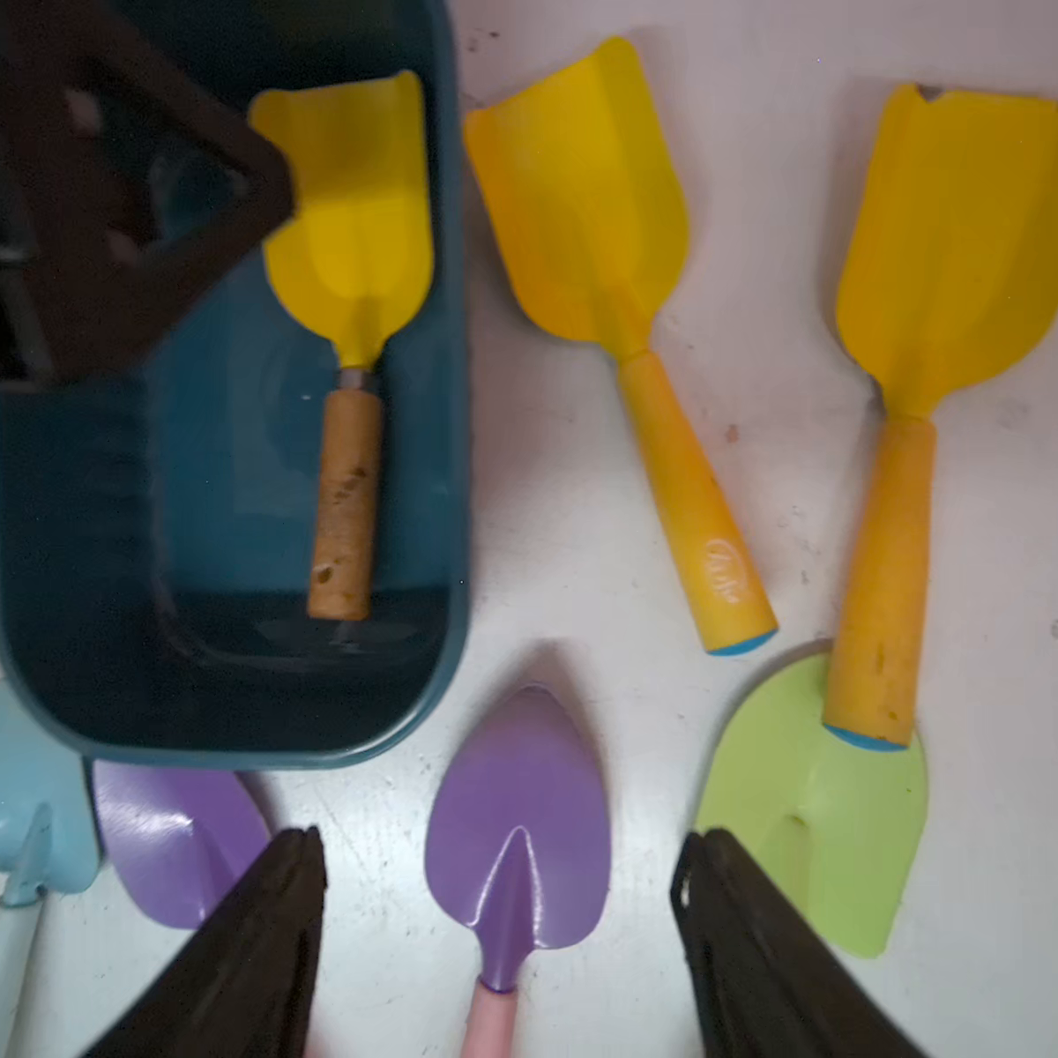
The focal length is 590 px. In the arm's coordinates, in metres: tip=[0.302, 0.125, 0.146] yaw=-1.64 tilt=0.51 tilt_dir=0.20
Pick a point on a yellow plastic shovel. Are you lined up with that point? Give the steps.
Yellow plastic shovel: at (987, 174)
Going straight down, the gripper lands at: (571, 676)
Offset right in the picture ≈ 0.138 m
Offset up in the picture ≈ 0.164 m
Picture right, in the arm's axes = (cos(yaw), sin(yaw)) = (cos(-1.64), sin(-1.64)) = (-0.069, -0.998)
Picture up, in the arm's axes = (-sin(yaw), cos(yaw)) = (0.998, -0.069)
Move = offset right × picture right + offset up × picture up = 0.138 × (-0.069, -0.998) + 0.164 × (0.998, -0.069) = (0.154, -0.149) m
Goal = tip + move = (0.302, 0.125) + (0.154, -0.149) = (0.456, -0.024) m
Distance to move = √(0.154² + (-0.149)²) = 0.214 m
Lined up (within 0.02 m)? 0.214 ≥ 0.02, so no
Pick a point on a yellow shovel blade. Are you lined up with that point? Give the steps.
Yellow shovel blade: at (353, 251)
Going straight down, the gripper lands at: (571, 676)
Offset right in the picture ≈ -0.085 m
Offset up in the picture ≈ 0.153 m
Picture right, in the arm's axes = (cos(yaw), sin(yaw)) = (cos(-1.64), sin(-1.64)) = (-0.069, -0.998)
Picture up, in the arm's axes = (-sin(yaw), cos(yaw)) = (0.998, -0.069)
Move = offset right × picture right + offset up × picture up = -0.085 × (-0.069, -0.998) + 0.153 × (0.998, -0.069) = (0.159, 0.074) m
Goal = tip + move = (0.302, 0.125) + (0.159, 0.074) = (0.461, 0.199) m
Distance to move = √(0.159² + 0.074²) = 0.175 m
Lined up (within 0.02 m)? 0.175 ≥ 0.02, so no
